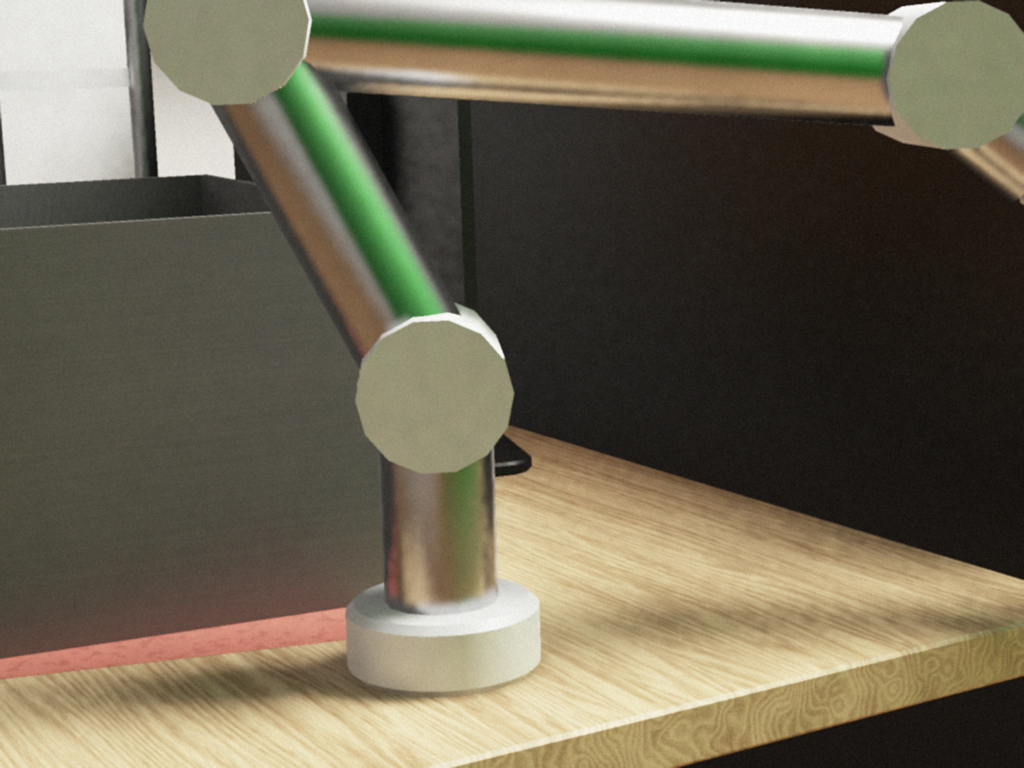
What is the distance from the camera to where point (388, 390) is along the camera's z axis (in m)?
0.847

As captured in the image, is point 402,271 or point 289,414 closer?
point 402,271

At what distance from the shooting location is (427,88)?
866 mm

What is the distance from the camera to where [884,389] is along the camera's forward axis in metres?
1.305

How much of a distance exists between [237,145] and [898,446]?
620mm

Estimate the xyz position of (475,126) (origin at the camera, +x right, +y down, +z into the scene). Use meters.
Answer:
(-0.035, -0.248, 1.772)

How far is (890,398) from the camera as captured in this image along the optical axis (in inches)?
51.22

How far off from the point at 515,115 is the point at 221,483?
802 millimetres

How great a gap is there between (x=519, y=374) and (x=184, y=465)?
2.645ft

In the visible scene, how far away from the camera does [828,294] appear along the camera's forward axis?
4.418ft

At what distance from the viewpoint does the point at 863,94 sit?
2.979ft

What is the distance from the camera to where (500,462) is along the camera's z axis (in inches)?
52.28

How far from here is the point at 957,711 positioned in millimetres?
1278

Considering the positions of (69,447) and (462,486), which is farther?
(69,447)

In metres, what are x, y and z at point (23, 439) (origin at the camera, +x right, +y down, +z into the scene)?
(-0.248, 0.028, 0.935)

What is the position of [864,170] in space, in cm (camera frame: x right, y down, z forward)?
(24.8, -15.0, 129.7)

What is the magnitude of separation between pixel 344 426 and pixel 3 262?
0.658 ft

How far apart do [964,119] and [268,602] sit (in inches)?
17.45

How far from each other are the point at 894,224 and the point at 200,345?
538mm

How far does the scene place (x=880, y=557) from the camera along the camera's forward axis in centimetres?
108.3

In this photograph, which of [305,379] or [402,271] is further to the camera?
[305,379]
